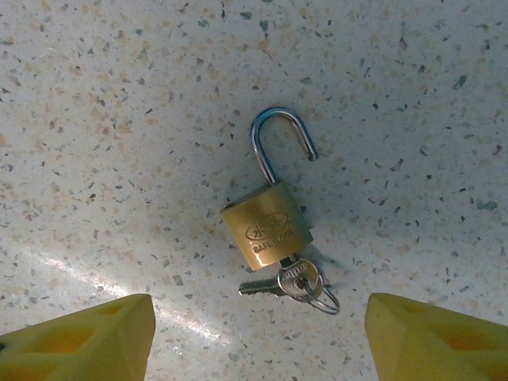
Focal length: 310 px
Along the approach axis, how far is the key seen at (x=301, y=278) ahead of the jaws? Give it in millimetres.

Roughly 22mm.

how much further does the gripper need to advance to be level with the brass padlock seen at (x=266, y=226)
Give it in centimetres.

Approx. 2.1cm.

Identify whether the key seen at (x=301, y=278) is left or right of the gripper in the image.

From what I can see, right.

